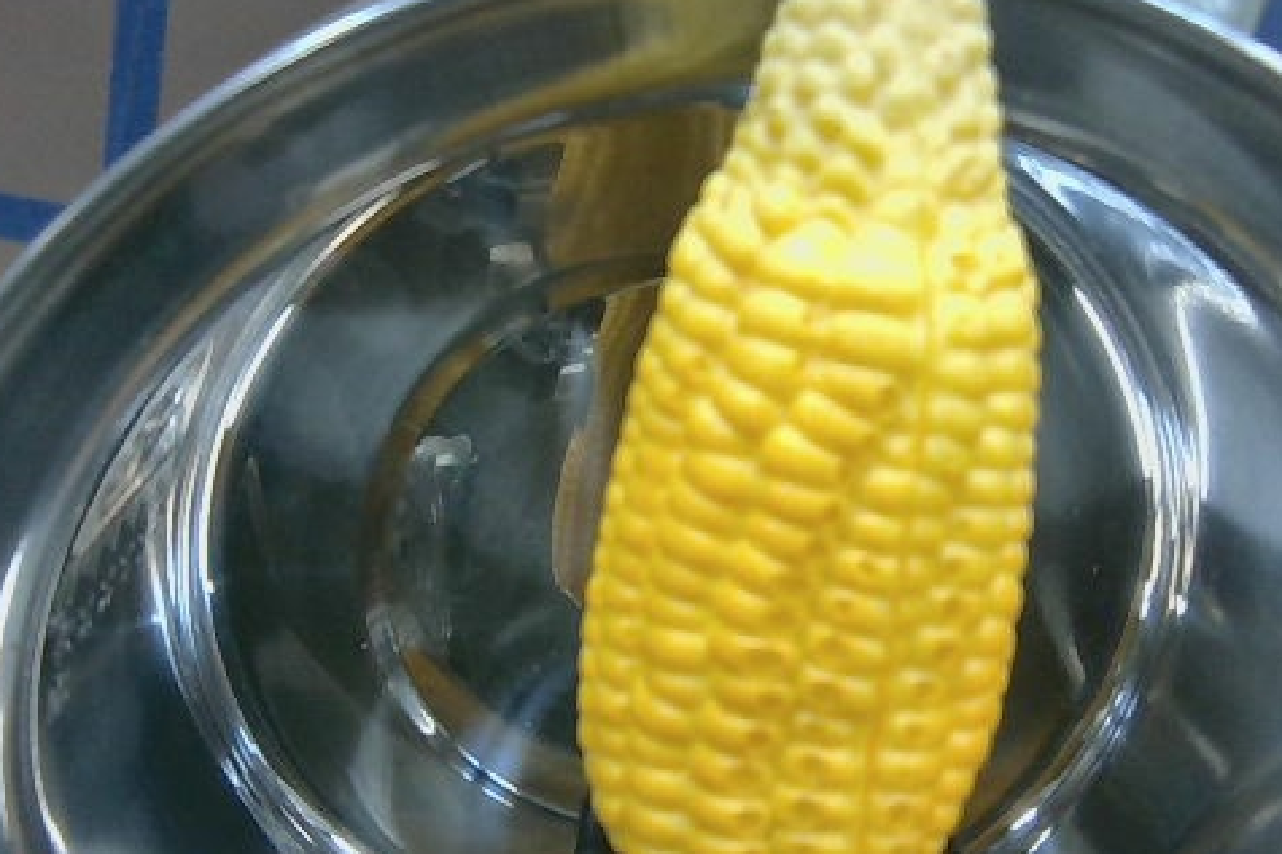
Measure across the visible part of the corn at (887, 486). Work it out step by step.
Actual size ≈ 4.2 cm
Opposite edges: (618, 442), (1033, 511)
Apparent size = √((1033 − 618)² + (511 − 442)²) = 421 px
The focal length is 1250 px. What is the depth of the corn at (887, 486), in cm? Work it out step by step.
Depth = focal length × actual size ÷ apparent size = 1250 × 4.2 ÷ 421 = 12.5 cm
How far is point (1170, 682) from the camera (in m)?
0.233
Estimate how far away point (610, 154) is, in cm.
19.9
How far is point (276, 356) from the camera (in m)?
0.228
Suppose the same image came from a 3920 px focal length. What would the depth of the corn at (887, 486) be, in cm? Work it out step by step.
Depth = focal length × actual size ÷ apparent size = 3920 × 4.2 ÷ 421 = 39.1 cm
